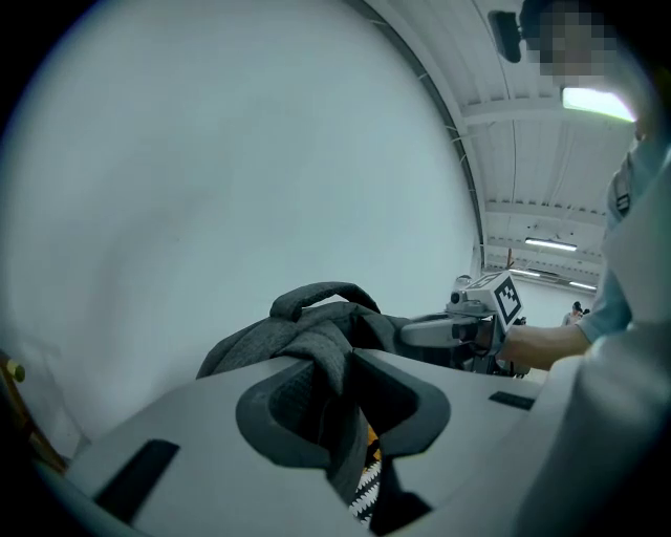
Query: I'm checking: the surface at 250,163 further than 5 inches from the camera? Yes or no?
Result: yes
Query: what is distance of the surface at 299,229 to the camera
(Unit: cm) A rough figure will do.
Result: Roughly 40 centimeters from the viewpoint.
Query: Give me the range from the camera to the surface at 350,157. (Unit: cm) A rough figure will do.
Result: 47 centimeters.
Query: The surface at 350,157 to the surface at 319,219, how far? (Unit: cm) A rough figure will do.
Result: That's roughly 26 centimeters.
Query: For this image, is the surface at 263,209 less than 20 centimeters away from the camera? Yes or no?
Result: no
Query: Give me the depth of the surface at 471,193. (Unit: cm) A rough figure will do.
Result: 174 centimeters or so.
